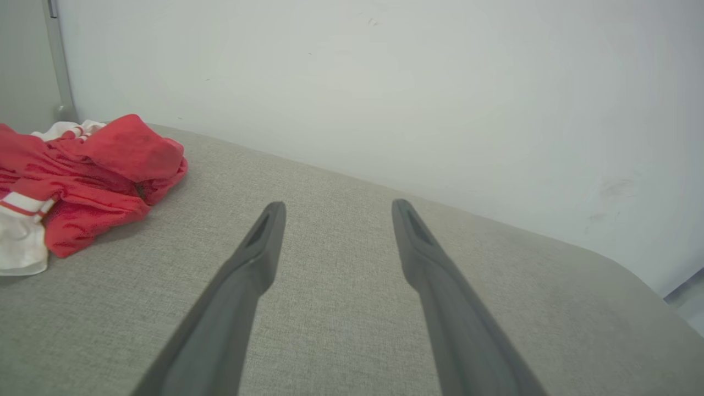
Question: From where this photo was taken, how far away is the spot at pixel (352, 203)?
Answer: 39.8 centimetres.

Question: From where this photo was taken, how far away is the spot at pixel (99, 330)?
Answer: 17.5 centimetres.

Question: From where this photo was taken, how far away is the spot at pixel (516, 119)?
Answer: 59.4 centimetres.

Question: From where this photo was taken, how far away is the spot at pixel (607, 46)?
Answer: 51.2 centimetres.

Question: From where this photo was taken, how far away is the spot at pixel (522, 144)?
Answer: 62.2 centimetres.

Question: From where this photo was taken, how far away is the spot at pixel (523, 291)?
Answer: 34.1 centimetres.

